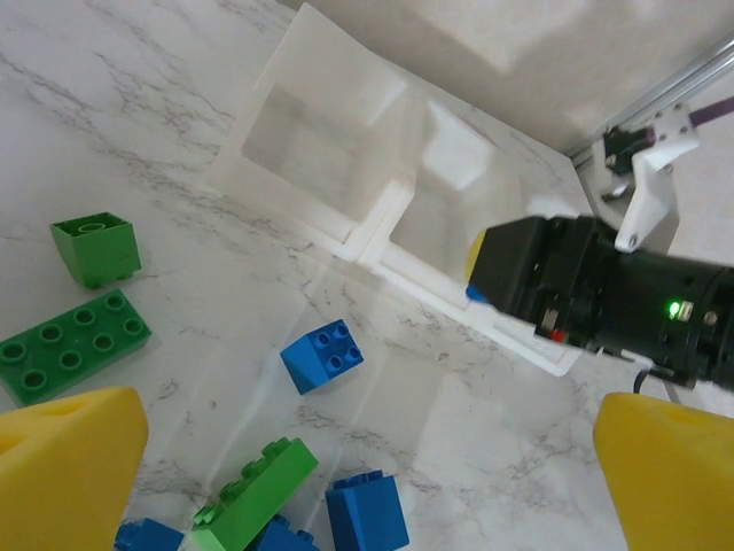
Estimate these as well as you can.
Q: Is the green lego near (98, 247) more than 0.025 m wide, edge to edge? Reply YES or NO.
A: YES.
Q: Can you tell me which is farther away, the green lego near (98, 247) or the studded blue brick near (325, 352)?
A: The studded blue brick.
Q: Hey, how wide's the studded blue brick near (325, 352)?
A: 0.031 m.
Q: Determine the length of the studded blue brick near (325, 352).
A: 0.047 m.
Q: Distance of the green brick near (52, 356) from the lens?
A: 0.211 m.
